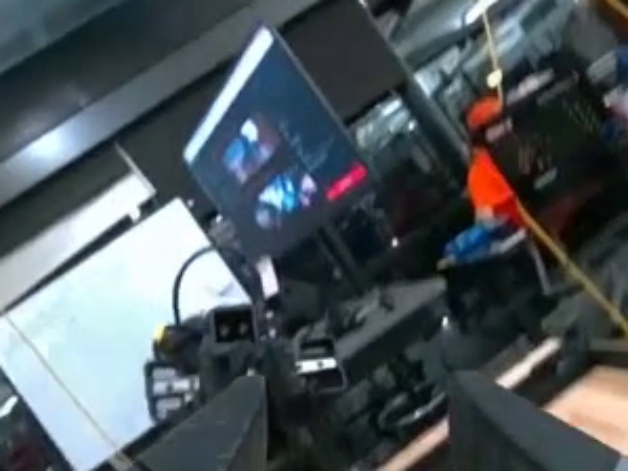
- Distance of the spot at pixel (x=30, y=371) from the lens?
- I'd say 124.6in.
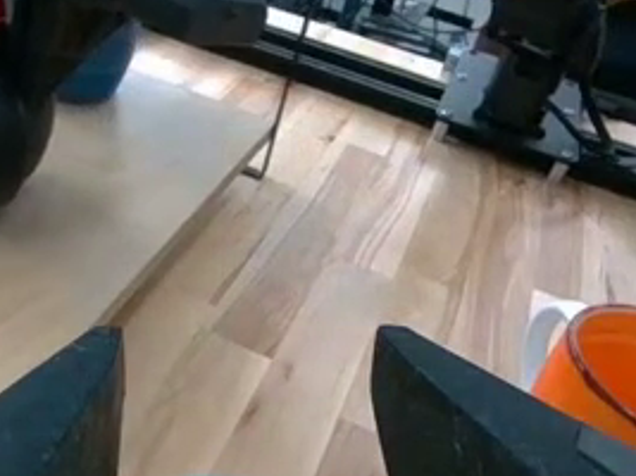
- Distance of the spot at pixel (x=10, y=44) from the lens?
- I'd say 12.9in.
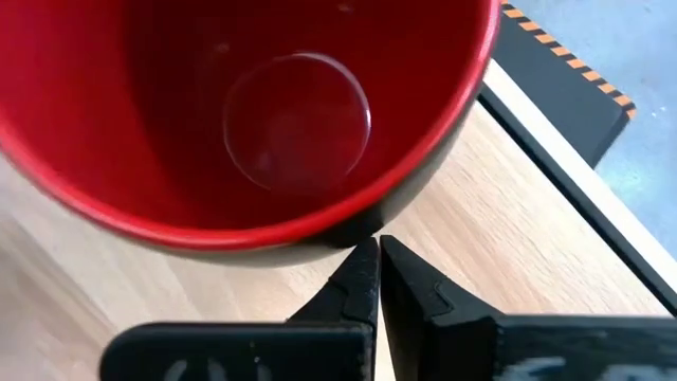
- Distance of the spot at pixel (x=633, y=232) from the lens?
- I'd say 7.7in.
